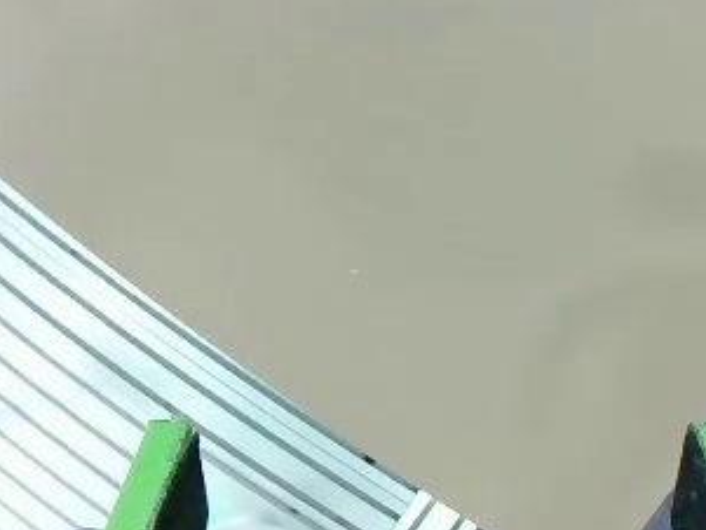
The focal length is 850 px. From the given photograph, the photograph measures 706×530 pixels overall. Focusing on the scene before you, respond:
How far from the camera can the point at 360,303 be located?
0.558 metres

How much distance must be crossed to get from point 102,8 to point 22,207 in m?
0.232

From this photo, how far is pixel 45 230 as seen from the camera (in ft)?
2.316

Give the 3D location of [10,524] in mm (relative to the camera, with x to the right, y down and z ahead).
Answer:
(-323, 244, 729)

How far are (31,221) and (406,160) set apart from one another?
35.4 cm

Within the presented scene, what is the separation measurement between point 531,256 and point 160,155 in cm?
25.5

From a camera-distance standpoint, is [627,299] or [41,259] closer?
[627,299]

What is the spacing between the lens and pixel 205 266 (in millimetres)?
560

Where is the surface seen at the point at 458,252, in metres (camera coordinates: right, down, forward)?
(0.069, -0.008, 0.553)

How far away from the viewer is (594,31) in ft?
1.763

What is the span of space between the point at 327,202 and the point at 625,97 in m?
0.211

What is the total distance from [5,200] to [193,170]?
0.251 metres

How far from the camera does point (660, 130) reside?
1.775ft

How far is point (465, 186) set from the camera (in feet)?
1.802

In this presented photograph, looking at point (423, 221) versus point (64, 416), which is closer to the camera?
point (423, 221)

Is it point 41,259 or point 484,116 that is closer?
point 484,116

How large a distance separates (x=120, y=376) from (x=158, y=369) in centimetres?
3.5

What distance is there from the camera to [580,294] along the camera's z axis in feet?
1.811

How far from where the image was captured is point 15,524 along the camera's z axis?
2.392ft

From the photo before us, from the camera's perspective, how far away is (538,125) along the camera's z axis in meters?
0.544

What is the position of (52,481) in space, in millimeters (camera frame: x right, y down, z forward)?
(-274, 198, 724)
